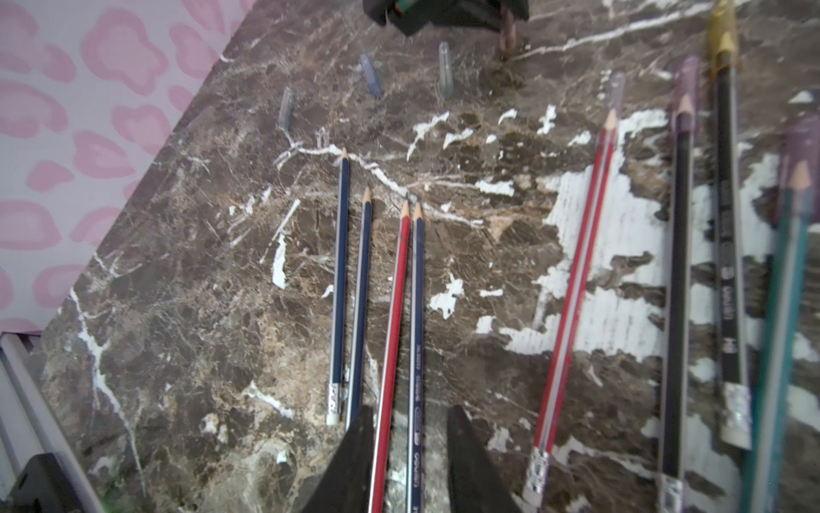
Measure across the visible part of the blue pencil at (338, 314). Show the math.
Real size: about 17.3 cm
Edge pixels: (332, 424), (347, 153)
Size in the image = sqrt((347 - 332)^2 + (424 - 153)^2) = 271 px
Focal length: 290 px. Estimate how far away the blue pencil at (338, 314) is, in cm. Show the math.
Depth = focal length * real size / size in the image = 290 * 17.3 / 271 = 18.5 cm
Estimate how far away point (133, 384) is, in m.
0.230
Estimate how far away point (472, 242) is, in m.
0.166
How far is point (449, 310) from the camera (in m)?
0.157
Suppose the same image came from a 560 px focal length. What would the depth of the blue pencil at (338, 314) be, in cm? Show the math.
Depth = focal length * real size / size in the image = 560 * 17.3 / 271 = 35.7 cm
